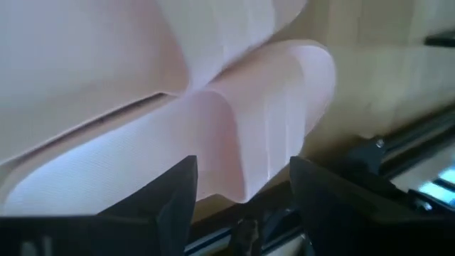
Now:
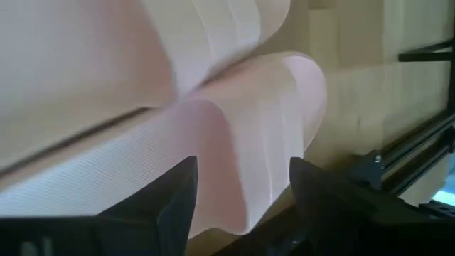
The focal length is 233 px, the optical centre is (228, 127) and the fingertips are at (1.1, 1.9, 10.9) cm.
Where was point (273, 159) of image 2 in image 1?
[273, 148]
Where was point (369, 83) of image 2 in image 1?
[387, 67]
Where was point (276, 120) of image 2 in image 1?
[281, 111]
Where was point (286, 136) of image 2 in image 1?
[288, 125]
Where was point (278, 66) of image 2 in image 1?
[288, 58]
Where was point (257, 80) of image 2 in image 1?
[267, 72]
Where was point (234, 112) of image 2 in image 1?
[241, 105]
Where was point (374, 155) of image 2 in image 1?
[377, 140]
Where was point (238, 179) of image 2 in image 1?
[240, 164]
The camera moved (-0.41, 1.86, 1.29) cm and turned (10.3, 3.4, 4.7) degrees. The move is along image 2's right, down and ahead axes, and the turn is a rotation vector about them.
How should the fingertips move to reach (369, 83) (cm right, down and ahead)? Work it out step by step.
Same point in image 1: (387, 67)
Lens distortion: small
Corrected for the turn = (387, 67) rotated by (-10.3, -3.4, -4.7) degrees = (359, 100)
Parallax in y = 100 - 83 = 17 px
Pixels from centre = 100 - 127 = -27 px
Depth = (focal length * move down - pixels from centre * move ahead) / parallax = (233 * 1.86 - (-27) * 1.29) / 17 = (433.38 - (-34.83)) / 17 = 468.21 / 17 = 27.5 cm
Right of the camera ~ 16.8 cm
Down from the camera ~ -5.2 cm
From the fingertips = (right, down, depth) - fingertips = (16.8, -5.2, 27.5) - (1.1, 1.9, 10.9) = (15.7, -7.1, 16.6) cm
If I closed now, would that point be between the fingertips? no
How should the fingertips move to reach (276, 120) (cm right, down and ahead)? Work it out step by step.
Same point in image 1: (281, 111)
Lens distortion: small
Corrected for the turn = (281, 111) rotated by (-10.3, -3.4, -4.7) degrees = (267, 149)
Parallax in y = 149 - 120 = 29 px
Pixels from centre = 149 - 127 = 22 px
Depth = (focal length * move down - pixels from centre * move ahead) / parallax = (233 * 1.86 - 22 * 1.29) / 29 = (433.38 - 28.38) / 29 = 405 / 29 = 14.0 cm
Right of the camera = (x - centre x) * depth / focal length = (276 - 228) * 14.0 / 233 = 2.9 cm
Down from the camera = (y - centre y) * depth / focal length = (120 - 127) * 14.0 / 233 = -0.4 cm
From the fingertips = (right, down, depth) - fingertips = (2.9, -0.4, 14.0) - (1.1, 1.9, 10.9) = (1.8, -2.3, 3.1) cm
If I closed now, would that point be between the fingertips? no
